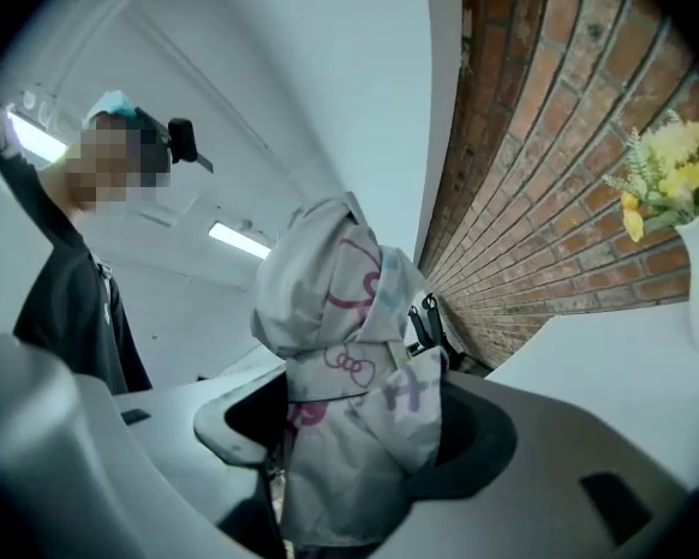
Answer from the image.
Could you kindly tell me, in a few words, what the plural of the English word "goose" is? The plural is "geese"
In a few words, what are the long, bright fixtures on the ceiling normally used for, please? Lighting up a room
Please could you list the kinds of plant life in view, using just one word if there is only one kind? Flowers
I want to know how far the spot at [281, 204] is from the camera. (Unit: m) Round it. The depth of the spot at [281, 204] is 2.4 m.
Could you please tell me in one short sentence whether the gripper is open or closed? The gripper is at least partly open, with a patterned fabric item between its jaws.
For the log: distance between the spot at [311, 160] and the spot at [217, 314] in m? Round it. A straight line from the spot at [311, 160] to the spot at [217, 314] would be 3.8 m long.
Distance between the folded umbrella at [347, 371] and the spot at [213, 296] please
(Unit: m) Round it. A straight line from the folded umbrella at [347, 371] to the spot at [213, 296] would be 4.3 m long.
